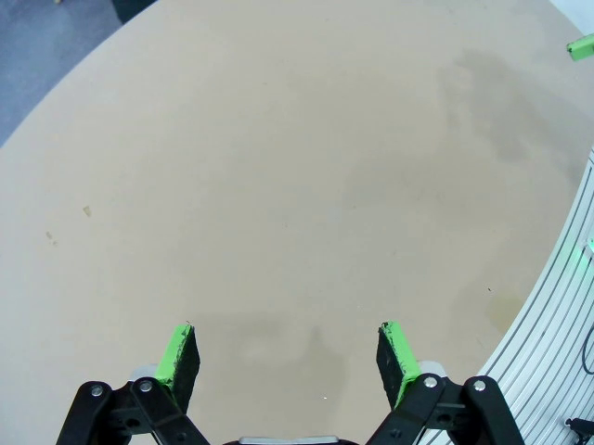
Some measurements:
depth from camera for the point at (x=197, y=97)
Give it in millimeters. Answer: I'd estimate 339 mm.
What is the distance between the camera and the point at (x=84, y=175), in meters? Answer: Approximately 0.320 m.
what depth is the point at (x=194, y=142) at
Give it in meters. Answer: Approximately 0.331 m.
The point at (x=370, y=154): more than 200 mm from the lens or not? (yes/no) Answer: Yes.
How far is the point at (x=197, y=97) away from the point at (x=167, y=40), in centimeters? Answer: It comes to 10.5 cm.
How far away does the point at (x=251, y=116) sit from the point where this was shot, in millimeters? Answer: I'd say 336 mm.
